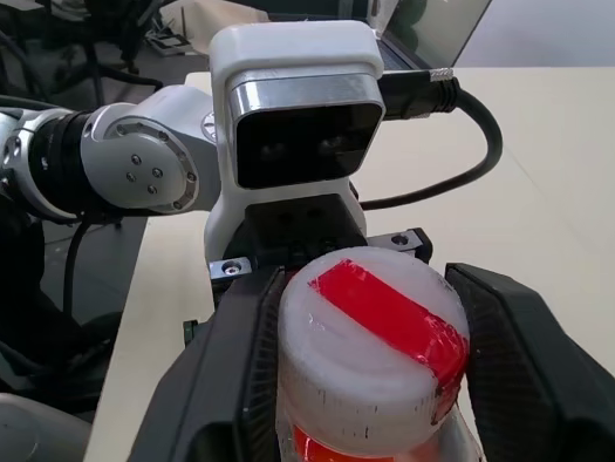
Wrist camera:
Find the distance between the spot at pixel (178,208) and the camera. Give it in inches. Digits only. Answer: 10.2
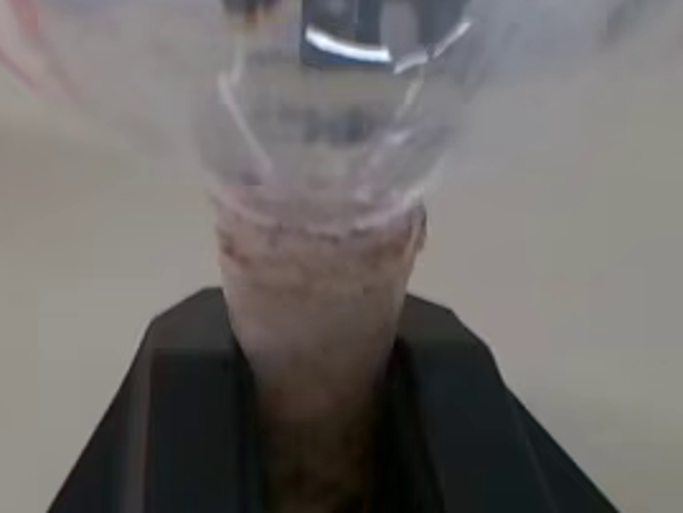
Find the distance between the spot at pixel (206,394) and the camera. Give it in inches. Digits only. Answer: 2.8
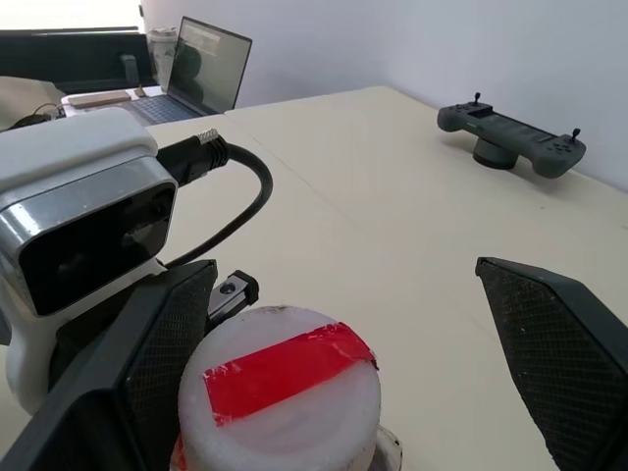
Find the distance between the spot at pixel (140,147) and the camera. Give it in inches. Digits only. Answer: 4.2
